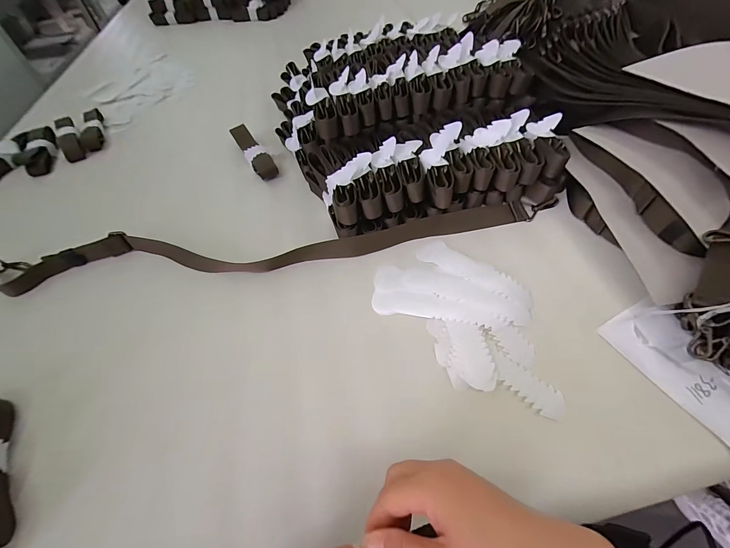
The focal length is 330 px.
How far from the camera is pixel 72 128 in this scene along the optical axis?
2.791 feet

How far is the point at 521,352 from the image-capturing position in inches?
15.76

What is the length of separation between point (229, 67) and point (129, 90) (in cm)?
30.7

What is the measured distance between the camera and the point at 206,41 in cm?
125.8

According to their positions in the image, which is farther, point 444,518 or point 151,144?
point 151,144

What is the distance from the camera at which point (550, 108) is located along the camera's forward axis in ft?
2.18

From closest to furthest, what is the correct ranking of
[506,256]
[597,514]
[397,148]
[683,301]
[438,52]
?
[597,514] → [683,301] → [506,256] → [397,148] → [438,52]

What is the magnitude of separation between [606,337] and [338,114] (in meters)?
0.53

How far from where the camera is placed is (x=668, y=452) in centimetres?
33.0

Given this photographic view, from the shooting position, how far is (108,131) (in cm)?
85.2

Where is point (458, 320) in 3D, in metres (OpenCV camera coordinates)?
(0.121, 0.061, 0.426)

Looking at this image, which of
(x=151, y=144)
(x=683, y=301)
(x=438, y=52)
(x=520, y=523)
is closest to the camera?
(x=520, y=523)

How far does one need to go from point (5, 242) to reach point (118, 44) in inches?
46.73

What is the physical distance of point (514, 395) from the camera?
1.202ft

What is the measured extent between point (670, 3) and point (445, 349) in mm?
821

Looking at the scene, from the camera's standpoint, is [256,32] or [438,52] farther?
[256,32]

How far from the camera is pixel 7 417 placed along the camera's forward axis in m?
0.40

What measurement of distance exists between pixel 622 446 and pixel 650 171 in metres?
0.37

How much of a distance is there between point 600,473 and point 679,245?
301mm

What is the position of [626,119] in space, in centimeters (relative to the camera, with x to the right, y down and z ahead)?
(42.5, -25.0, 53.6)

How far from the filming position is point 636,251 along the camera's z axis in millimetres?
433

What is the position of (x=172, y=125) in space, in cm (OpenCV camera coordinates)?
(-49.6, -38.3, 85.0)

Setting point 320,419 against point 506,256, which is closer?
point 320,419
